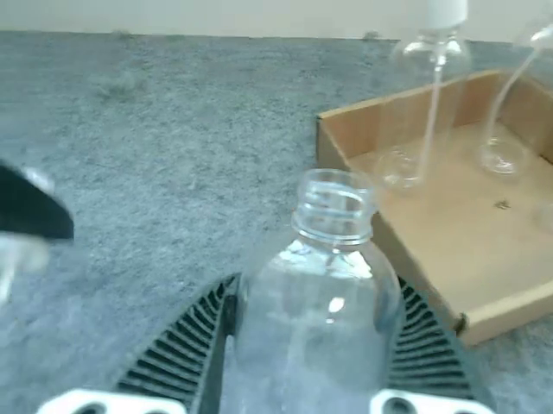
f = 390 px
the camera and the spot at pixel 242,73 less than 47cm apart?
Yes
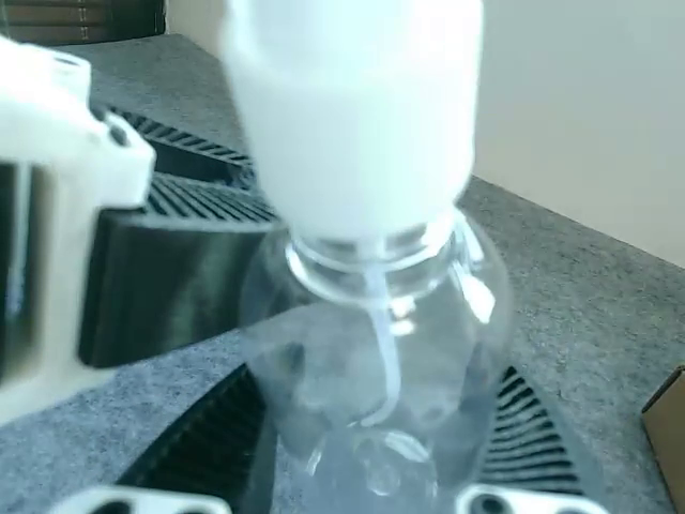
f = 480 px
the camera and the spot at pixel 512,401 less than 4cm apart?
No
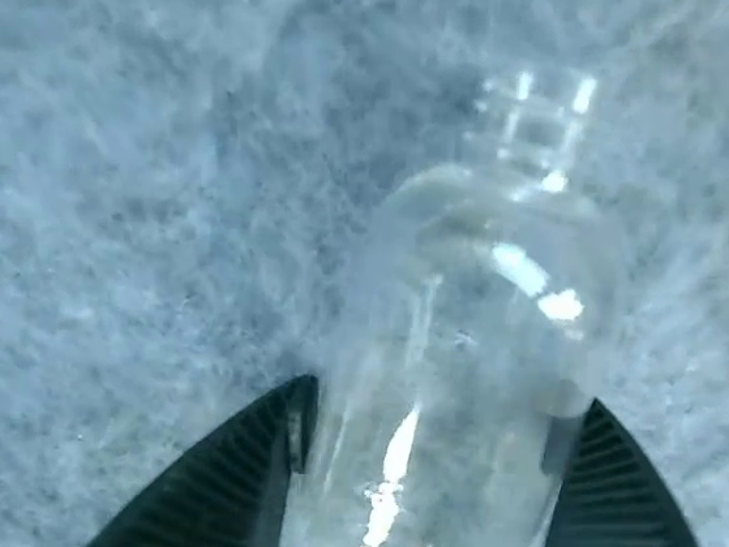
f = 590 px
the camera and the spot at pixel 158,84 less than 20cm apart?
Yes
